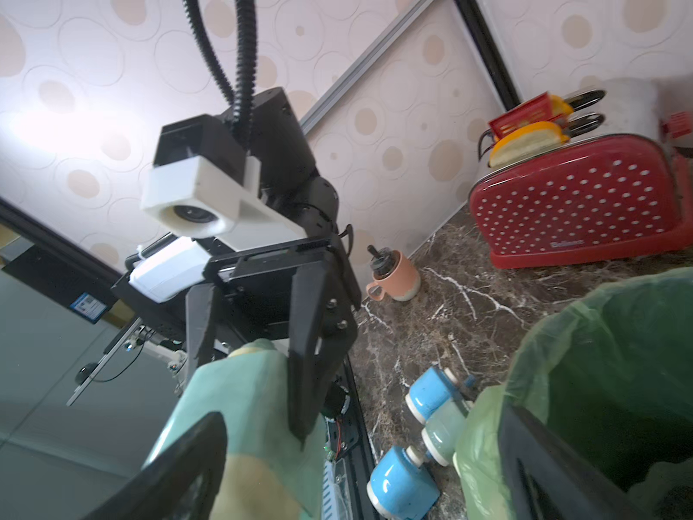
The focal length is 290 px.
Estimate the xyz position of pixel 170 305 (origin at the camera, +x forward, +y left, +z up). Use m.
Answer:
(0.424, 0.243, -0.060)

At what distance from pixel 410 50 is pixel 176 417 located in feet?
2.598

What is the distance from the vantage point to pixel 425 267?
2.408ft

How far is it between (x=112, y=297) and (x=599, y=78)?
1313mm

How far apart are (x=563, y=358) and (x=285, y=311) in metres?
0.198

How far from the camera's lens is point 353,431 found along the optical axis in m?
0.573

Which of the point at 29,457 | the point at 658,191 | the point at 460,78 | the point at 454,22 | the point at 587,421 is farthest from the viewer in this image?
the point at 29,457

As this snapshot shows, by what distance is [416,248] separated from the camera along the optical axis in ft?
2.916

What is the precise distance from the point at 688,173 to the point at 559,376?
0.447 metres

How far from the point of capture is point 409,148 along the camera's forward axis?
2.523 ft

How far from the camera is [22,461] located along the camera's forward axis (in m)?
2.290

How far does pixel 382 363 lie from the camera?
0.641 m

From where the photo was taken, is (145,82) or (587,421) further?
(145,82)

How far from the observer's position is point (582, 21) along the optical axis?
48.3cm

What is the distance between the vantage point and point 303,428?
5.50 inches

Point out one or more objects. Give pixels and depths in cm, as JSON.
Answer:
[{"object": "red toaster", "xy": [581, 202], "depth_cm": 37.9}]

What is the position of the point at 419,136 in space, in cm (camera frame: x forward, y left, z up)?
(76.0, -19.5, 30.5)

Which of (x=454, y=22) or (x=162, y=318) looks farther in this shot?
(x=454, y=22)
